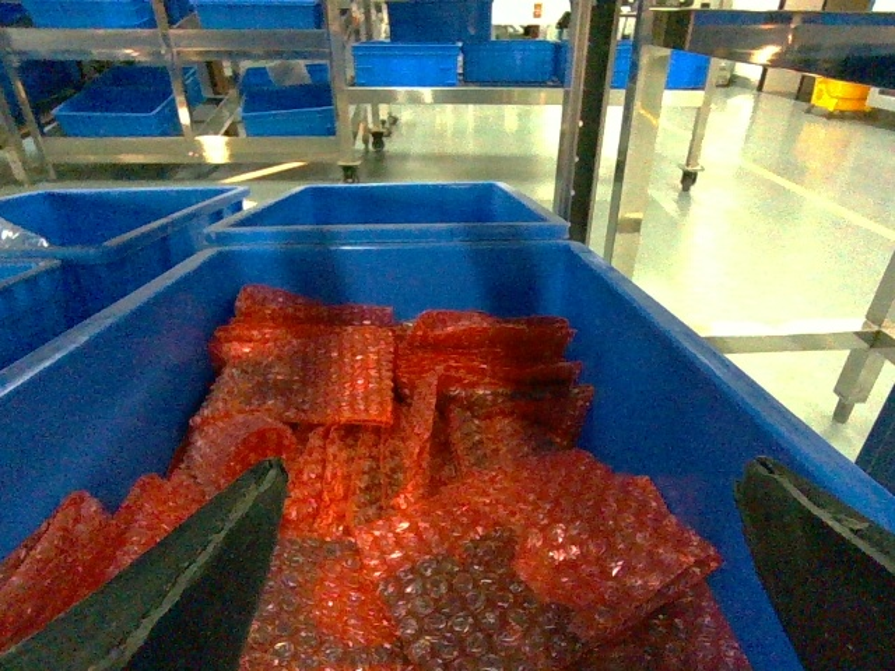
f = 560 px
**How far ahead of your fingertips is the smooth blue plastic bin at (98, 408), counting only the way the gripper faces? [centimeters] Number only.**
17.3

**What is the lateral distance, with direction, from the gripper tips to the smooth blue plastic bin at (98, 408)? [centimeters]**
left: 21.1

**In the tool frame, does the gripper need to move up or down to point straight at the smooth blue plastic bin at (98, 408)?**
down

